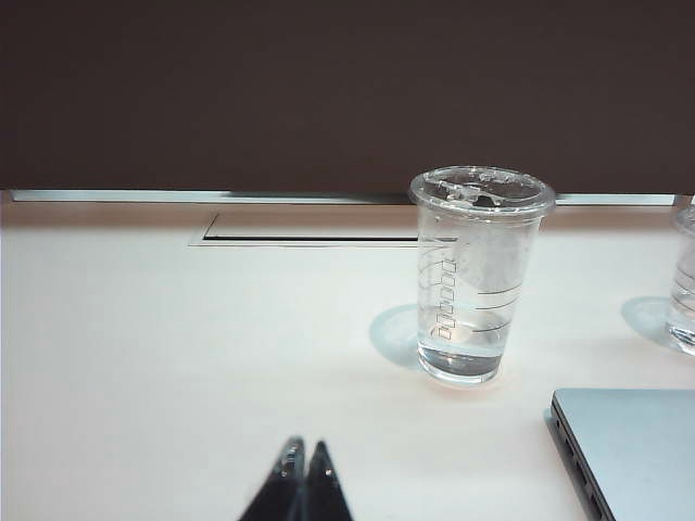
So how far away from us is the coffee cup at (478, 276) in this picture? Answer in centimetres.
33.1 centimetres
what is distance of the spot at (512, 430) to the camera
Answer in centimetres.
33.7 centimetres
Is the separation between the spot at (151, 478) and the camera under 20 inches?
Yes
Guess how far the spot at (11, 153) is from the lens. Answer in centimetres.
66.1 centimetres
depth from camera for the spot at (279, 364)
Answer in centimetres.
39.6 centimetres
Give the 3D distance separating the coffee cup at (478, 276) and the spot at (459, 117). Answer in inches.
16.1 inches
